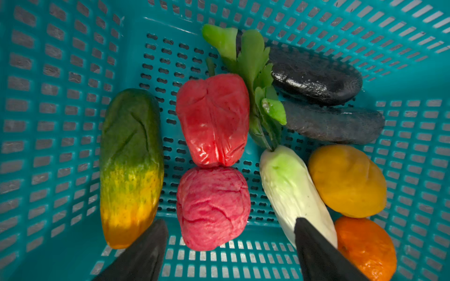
<question>Tap the green-yellow papaya on its right side, camera view. Does the green-yellow papaya end up closer or farther, relative to the dark eggplant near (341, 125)?</question>
<answer>farther</answer>
<question>If the dark eggplant tows the red pepper near (213, 102) behind it, which way is the pair heading in the image, left or right?</question>
<answer>right</answer>
<question>When shrinking the frame from the left edge only, which survives the crop longest, the yellow fruit near (347, 178) or the green-yellow papaya?</question>
<answer>the yellow fruit</answer>
<question>Splitting the image down the middle and listing items per half, on which half's list, right or left, does the yellow fruit near (347, 178) appear?</question>
<answer>right</answer>
<question>Treated as a south-up map, would the yellow fruit near (347, 178) lie to the south of the dark eggplant?</question>
<answer>no</answer>
